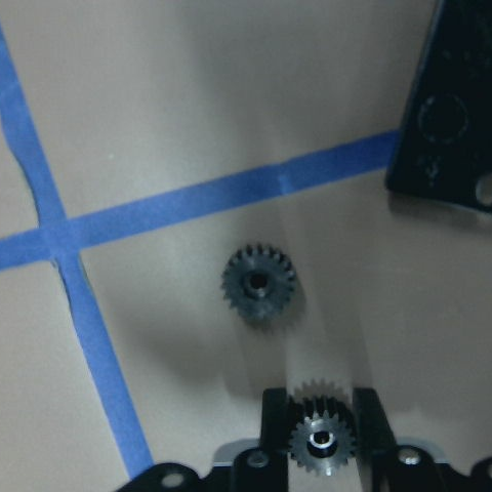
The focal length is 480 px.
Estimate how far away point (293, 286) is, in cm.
13.7
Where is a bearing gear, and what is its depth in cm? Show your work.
Location: (257, 276)
Endpoints: (237, 308), (281, 251)
Apparent span = √((281 − 237)² + (308 − 251)²) = 72 px
Actual span ≈ 2.1 cm
Depth = focal length × actual span ÷ apparent span = 480 × 2.1 ÷ 72 = 14.0 cm
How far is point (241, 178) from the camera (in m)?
0.142
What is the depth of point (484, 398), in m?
0.153
